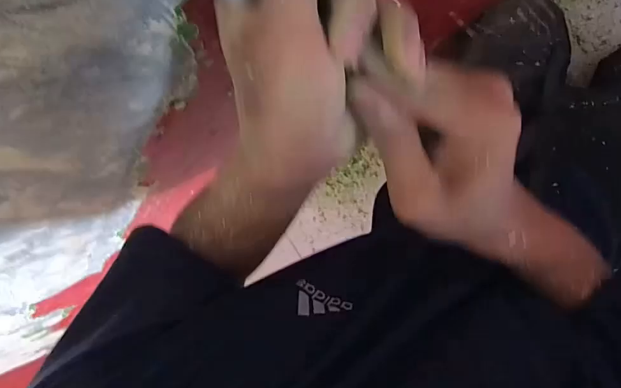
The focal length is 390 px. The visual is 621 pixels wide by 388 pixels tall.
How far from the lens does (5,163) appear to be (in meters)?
0.175

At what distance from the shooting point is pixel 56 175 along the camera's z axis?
0.743 feet

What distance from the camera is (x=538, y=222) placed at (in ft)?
0.696

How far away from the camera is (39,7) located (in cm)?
11.0

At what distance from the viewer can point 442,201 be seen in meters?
0.169

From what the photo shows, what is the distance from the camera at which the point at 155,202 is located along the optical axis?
1.393 feet

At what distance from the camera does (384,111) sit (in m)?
0.161
